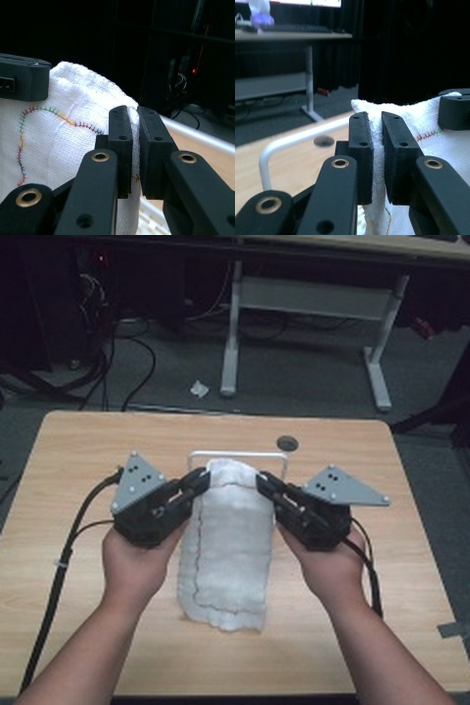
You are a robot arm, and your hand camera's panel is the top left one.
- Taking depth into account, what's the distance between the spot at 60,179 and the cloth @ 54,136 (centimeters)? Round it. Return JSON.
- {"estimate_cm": 3}
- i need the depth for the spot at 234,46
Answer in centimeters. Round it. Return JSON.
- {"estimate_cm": 95}
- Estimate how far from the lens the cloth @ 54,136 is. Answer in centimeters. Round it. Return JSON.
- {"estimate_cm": 14}
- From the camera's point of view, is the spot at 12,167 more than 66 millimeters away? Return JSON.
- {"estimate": true}
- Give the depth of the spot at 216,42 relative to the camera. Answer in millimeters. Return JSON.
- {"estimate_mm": 996}
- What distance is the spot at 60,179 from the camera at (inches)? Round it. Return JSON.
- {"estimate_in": 5}
